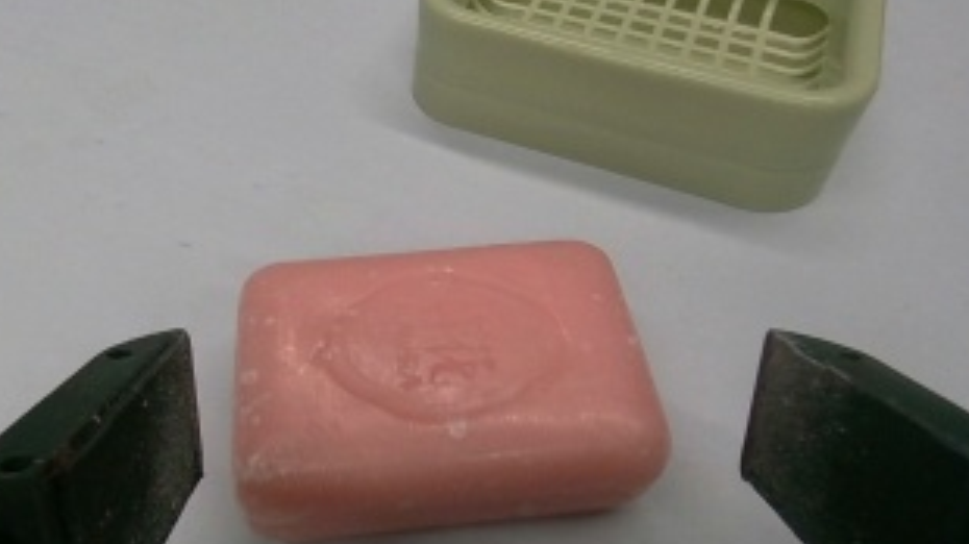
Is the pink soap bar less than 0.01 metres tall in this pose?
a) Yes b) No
b
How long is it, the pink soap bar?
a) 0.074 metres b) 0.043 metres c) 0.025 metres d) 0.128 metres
a
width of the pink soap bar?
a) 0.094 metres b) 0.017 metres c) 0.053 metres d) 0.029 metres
c
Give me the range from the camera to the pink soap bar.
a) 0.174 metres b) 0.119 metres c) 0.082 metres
b
